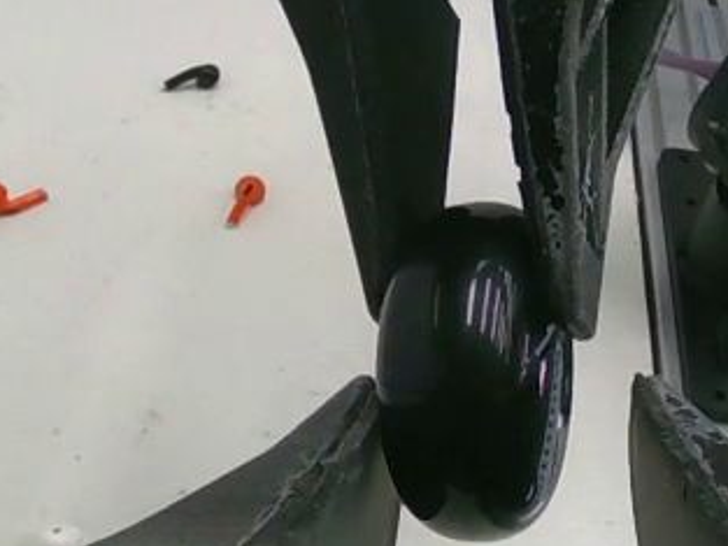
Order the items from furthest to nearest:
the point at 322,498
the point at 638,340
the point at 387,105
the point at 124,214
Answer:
the point at 124,214, the point at 638,340, the point at 387,105, the point at 322,498

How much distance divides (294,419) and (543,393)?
317 millimetres

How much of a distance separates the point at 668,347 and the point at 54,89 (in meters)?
0.38

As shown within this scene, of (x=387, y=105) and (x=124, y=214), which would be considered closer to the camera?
(x=387, y=105)

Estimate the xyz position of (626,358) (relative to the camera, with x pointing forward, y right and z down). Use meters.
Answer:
(0.457, 0.135, 0.045)

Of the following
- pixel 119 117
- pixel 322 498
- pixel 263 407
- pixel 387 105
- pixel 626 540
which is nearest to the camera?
pixel 322 498

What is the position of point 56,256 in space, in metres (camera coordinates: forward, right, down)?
(0.481, -0.150, -0.008)

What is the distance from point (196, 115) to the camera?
0.56 meters

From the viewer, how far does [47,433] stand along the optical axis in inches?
16.40

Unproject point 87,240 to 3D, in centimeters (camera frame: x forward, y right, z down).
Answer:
(48.9, -13.8, -1.6)

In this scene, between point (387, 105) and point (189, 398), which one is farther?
point (189, 398)

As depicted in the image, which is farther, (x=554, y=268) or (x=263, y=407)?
(x=263, y=407)

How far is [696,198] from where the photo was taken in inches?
20.84

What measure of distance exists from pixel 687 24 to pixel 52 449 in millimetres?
523

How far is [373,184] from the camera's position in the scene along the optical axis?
12.4cm

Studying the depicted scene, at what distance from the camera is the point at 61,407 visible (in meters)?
0.42

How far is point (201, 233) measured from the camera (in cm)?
49.7

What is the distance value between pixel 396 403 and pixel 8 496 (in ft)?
1.06

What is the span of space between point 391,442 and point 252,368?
32.6 centimetres

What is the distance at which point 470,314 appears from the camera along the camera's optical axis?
0.381 ft

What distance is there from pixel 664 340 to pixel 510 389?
37.7 cm

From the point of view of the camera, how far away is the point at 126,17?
614mm

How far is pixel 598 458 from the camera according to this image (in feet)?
1.37
